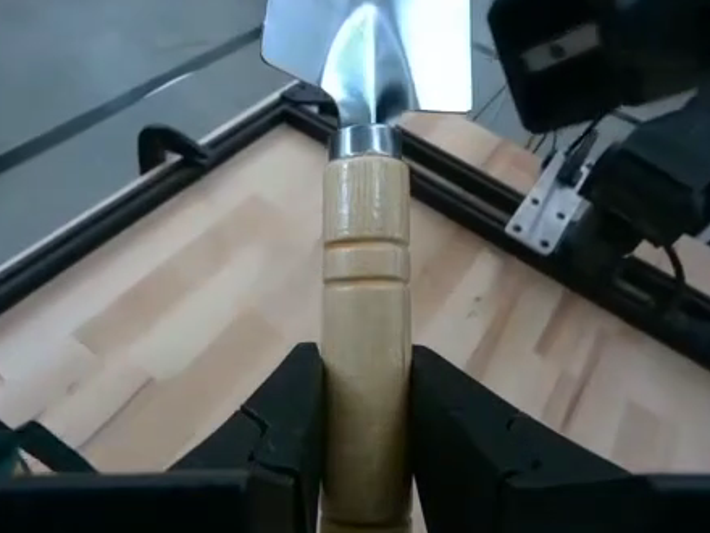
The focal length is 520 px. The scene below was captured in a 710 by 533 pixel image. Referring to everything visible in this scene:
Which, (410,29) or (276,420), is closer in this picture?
(276,420)

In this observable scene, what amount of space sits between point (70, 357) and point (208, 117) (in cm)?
185.7

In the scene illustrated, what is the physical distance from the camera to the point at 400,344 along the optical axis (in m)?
0.10

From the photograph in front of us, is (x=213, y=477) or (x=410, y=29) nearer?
(x=213, y=477)

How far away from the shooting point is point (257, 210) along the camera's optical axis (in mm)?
518

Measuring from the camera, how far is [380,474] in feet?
0.29

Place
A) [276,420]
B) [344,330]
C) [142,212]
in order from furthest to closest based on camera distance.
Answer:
[142,212] > [344,330] > [276,420]

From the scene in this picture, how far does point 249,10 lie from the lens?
273.9cm

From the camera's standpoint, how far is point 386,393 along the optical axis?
9.2 cm

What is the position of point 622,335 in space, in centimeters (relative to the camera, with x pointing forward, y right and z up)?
(51.5, 25.3, -6.6)

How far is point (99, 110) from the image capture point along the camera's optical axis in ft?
6.40

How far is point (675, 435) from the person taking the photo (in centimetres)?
46.0

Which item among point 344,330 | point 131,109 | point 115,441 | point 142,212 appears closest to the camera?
point 344,330

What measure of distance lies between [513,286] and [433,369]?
17.87 inches

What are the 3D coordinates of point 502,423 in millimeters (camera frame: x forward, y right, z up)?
(72, 20, -21)

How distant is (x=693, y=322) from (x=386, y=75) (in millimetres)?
510

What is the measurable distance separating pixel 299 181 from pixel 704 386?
43.4 cm

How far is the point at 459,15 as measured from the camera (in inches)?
4.53

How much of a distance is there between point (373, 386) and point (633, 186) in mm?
399

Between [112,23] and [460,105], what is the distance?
2.81 meters

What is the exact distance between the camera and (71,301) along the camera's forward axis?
410 mm

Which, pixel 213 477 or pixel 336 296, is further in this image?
pixel 336 296

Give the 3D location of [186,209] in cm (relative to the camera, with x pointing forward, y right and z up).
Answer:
(49.7, -16.4, 5.6)
